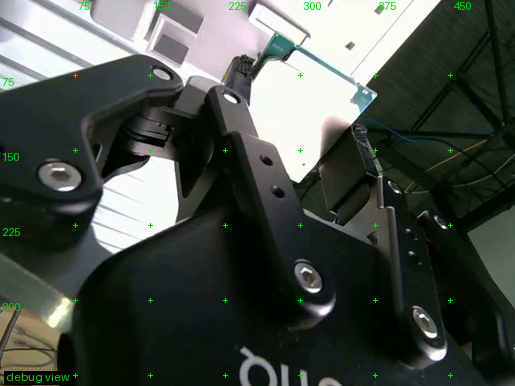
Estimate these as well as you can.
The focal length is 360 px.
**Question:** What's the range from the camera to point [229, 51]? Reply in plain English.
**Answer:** The distance from the camera to point [229, 51] is 13.4 in.

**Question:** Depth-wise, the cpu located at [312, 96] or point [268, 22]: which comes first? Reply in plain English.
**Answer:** Looking at the cpu located at [312, 96] and point [268, 22], what sits nearer the lens is the cpu located at [312, 96].

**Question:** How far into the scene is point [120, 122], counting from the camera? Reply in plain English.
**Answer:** Judging by eye, point [120, 122] is 3.6 in from the camera.

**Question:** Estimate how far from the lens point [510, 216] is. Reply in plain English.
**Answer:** The estimated depth of point [510, 216] from the camera is 47.9 in.

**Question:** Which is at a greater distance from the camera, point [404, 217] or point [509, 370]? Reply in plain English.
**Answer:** From the camera's viewpoint, the farther of point [404, 217] and point [509, 370] is point [404, 217].

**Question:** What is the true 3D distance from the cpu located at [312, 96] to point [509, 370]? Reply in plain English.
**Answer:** Straight-line distance, the cpu located at [312, 96] to point [509, 370]: 4.4 in.

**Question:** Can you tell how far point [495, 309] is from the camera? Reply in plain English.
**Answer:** From the lens, point [495, 309] is about 3.8 in away.

